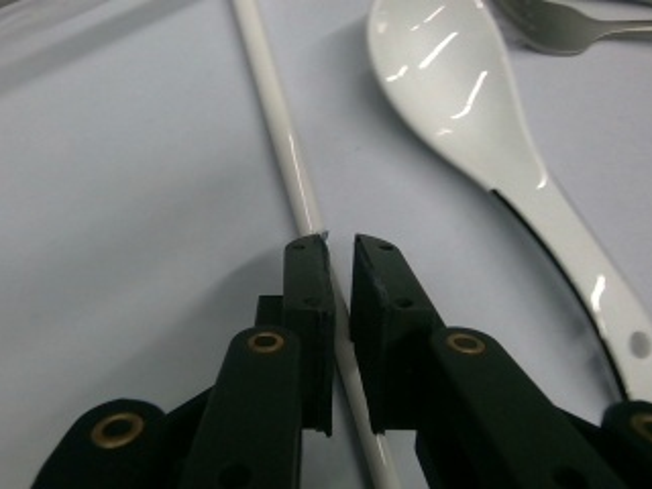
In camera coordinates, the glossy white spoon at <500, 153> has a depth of 133 mm.
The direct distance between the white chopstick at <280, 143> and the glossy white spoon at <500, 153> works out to 65 mm.
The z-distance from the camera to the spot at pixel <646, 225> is 138 mm.
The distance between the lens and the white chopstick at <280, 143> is 130 mm.
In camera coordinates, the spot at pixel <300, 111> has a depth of 135 mm.
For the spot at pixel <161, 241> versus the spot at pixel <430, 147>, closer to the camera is the spot at pixel <161, 241>.
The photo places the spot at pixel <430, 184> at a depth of 132 mm.
